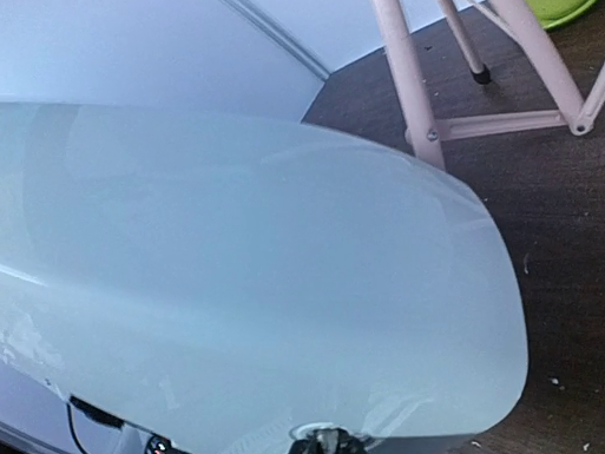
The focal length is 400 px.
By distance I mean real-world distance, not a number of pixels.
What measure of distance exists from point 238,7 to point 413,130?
805mm

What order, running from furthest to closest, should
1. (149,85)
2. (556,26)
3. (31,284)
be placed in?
1. (149,85)
2. (556,26)
3. (31,284)

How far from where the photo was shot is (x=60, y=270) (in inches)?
3.10

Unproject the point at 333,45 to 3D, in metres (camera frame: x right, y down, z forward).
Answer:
(0.064, -0.399, 0.818)

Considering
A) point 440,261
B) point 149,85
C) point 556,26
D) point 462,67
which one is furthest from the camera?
point 149,85

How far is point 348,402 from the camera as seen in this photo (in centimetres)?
8.2

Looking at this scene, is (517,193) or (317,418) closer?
(317,418)

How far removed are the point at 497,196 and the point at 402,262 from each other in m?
0.248

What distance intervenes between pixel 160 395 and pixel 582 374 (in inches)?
8.36

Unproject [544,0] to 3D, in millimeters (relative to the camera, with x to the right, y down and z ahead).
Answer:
(242, -234, 310)

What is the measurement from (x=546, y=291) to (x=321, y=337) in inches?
8.25

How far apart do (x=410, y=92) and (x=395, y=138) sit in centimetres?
32.6

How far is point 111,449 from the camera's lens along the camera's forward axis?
662 mm

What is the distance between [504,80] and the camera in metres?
0.369

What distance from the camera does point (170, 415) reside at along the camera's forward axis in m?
0.099

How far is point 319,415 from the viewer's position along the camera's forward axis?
8.6 centimetres

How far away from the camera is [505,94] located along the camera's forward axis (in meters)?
0.358

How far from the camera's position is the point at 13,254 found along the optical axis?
7.9cm

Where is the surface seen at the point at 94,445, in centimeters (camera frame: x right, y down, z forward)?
(-42.3, 43.1, 64.7)

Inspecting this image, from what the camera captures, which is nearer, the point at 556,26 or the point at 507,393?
the point at 507,393

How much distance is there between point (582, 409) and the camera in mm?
163

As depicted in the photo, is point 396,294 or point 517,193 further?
point 517,193
